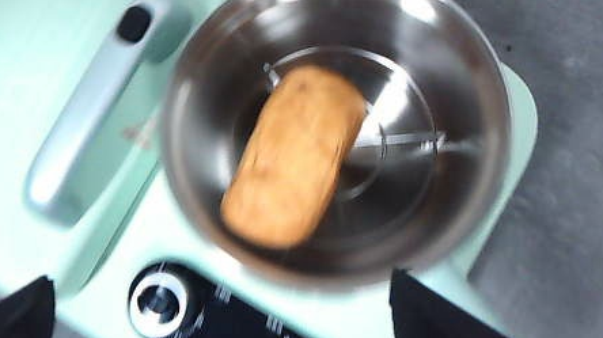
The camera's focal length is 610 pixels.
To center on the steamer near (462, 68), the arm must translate right.
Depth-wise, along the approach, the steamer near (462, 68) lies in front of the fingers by 0.148 m.
